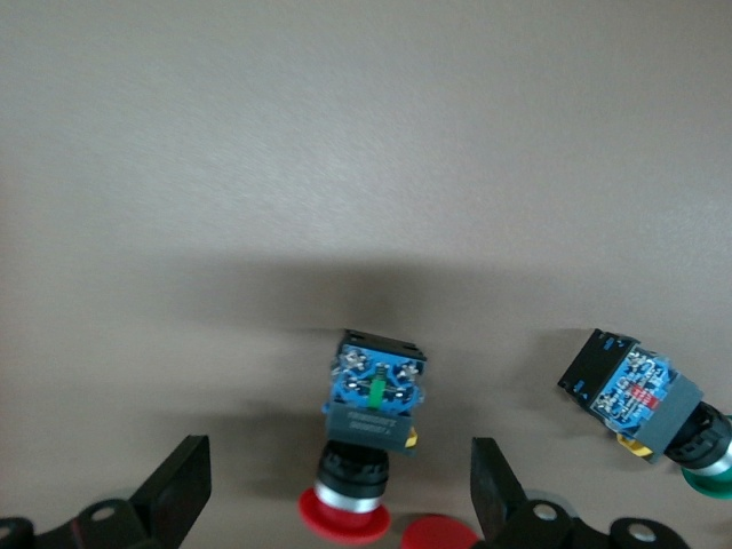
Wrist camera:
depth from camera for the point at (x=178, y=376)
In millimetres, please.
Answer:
192
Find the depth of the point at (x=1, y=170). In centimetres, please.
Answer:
17.8
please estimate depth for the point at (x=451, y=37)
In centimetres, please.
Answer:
18.4
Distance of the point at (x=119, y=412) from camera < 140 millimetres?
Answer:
No
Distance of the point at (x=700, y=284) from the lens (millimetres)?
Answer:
205
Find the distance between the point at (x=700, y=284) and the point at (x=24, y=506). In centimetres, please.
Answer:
32.1
